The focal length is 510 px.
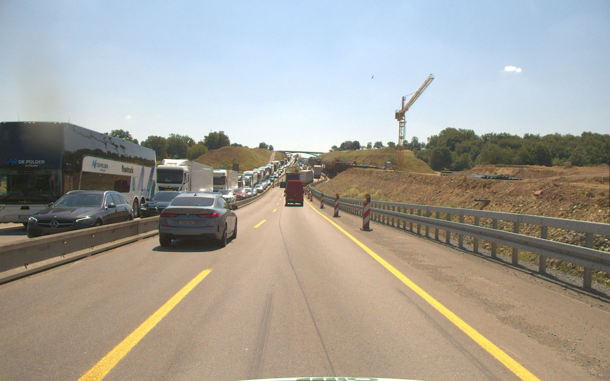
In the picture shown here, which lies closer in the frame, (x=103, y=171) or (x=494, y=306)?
(x=494, y=306)

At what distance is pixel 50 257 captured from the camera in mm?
9818

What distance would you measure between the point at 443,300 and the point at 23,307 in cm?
576

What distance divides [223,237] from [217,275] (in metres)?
3.91

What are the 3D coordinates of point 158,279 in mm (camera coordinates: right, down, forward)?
(-2658, 1534, 8973)

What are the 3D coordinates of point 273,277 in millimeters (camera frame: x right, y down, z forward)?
(-676, 1562, 9355)

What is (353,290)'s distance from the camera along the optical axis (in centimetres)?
815

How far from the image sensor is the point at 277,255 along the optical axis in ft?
41.5

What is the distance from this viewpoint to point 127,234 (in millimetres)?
14613

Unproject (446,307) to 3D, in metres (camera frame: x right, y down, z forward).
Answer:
(1.87, 1.56, 7.03)

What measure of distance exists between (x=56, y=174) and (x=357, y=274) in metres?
14.0

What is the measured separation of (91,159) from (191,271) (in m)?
13.8

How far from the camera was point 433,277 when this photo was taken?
9713 mm

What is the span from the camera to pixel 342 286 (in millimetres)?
8628

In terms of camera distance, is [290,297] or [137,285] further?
[137,285]

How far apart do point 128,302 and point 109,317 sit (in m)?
1.05

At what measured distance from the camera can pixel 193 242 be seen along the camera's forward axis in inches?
501

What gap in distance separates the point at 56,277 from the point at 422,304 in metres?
6.31

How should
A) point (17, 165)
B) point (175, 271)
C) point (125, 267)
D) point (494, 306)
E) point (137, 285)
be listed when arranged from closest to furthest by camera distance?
point (494, 306)
point (137, 285)
point (175, 271)
point (125, 267)
point (17, 165)

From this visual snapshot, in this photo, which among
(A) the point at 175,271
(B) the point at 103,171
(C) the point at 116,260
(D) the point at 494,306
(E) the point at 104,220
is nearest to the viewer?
(D) the point at 494,306

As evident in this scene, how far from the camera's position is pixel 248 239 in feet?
55.8

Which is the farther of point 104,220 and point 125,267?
point 104,220

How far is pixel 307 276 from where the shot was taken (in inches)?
371
